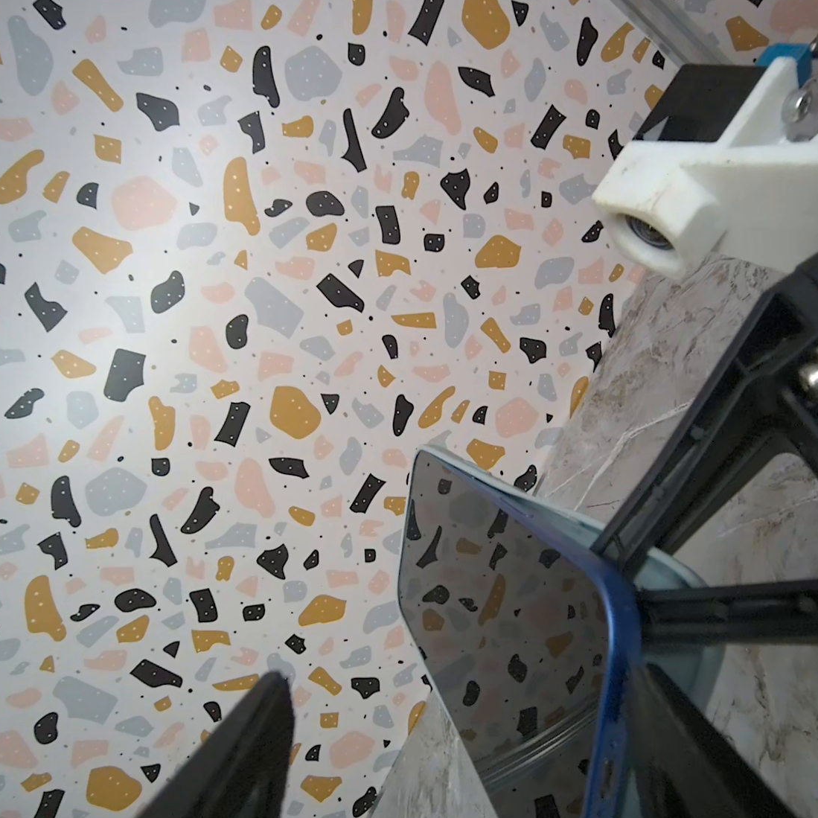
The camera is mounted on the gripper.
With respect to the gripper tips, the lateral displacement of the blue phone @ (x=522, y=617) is 1.7 cm right.
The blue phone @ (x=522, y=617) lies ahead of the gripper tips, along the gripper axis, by 3.3 cm.
